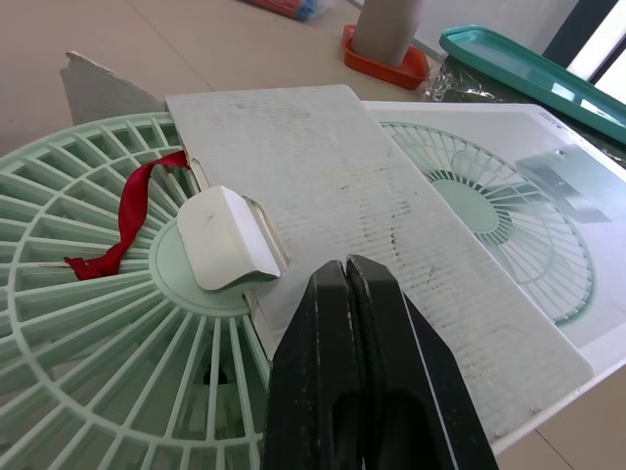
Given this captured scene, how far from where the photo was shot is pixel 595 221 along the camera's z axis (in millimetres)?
179

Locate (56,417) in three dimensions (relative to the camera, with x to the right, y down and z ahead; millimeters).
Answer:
(-52, 37, 77)

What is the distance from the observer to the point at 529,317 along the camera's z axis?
0.379ft

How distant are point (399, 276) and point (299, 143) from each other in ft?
0.209

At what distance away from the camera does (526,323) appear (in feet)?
0.373

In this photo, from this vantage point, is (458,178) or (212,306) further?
(458,178)

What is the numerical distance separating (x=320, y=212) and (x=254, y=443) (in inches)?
2.69

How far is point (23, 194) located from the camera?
10.7 cm

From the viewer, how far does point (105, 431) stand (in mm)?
79

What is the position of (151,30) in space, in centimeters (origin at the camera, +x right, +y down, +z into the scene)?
(-15.4, -19.8, 36.5)

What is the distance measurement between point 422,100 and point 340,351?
17.29 inches

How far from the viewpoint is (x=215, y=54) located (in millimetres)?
371

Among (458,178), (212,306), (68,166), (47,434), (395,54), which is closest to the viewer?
(47,434)

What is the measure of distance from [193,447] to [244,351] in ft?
0.079

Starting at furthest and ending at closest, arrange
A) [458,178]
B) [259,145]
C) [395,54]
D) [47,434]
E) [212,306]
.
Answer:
[395,54]
[458,178]
[259,145]
[212,306]
[47,434]

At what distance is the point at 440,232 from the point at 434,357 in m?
0.073

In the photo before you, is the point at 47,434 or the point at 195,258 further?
the point at 195,258

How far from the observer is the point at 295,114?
15.6cm

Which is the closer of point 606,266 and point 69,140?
point 69,140

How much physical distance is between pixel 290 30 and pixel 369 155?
1.303 ft

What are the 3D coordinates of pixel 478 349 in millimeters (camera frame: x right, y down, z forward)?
(46, 31, 105)

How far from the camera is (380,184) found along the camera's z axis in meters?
0.141

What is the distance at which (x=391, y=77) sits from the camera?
44.4 centimetres
